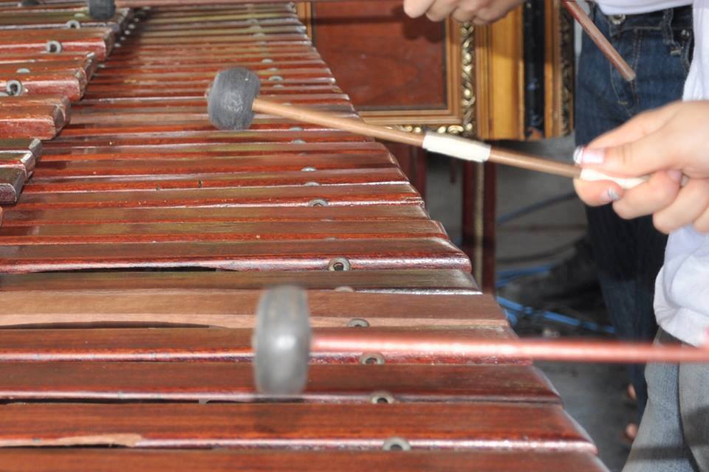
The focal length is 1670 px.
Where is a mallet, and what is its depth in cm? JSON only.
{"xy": [247, 99], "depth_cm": 98.5}
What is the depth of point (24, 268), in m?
1.03
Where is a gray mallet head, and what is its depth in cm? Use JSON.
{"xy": [282, 341], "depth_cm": 71.2}
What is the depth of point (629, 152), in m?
0.86
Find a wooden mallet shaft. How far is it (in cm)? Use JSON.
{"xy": [418, 140], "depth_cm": 91.7}
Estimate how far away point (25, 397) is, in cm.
87.4
